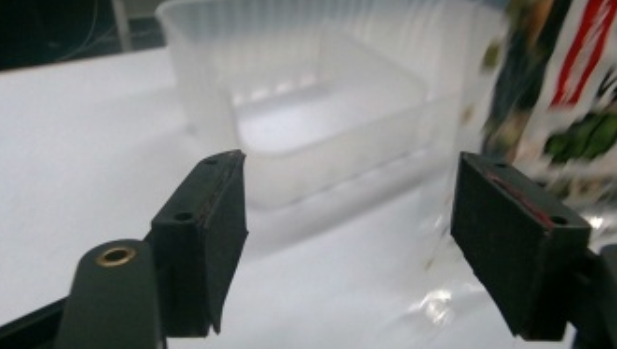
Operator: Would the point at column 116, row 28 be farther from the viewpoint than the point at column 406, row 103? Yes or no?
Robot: Yes
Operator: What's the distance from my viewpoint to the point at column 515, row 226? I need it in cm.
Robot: 8 cm
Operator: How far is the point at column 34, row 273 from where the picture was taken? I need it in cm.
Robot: 22 cm
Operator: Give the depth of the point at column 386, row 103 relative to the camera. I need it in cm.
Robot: 32 cm
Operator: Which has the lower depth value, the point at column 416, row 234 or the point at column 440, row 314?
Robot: The point at column 440, row 314
